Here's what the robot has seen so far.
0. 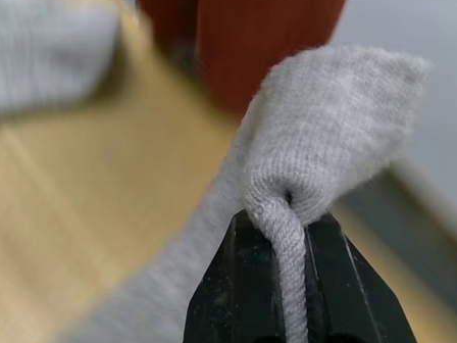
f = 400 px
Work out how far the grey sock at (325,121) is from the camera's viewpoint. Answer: Close to 0.079 m.
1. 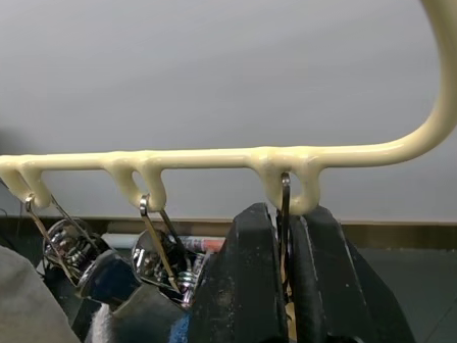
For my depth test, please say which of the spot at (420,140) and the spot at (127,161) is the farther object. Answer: The spot at (127,161) is farther.
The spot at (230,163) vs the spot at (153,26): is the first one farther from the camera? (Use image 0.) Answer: No
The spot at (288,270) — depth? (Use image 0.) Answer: The depth is 0.070 m.
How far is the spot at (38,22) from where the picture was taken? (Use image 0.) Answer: Close to 0.219 m.
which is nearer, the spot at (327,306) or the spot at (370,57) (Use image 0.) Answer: The spot at (327,306) is closer to the camera.
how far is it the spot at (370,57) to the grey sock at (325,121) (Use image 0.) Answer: Looks like 0.018 m.
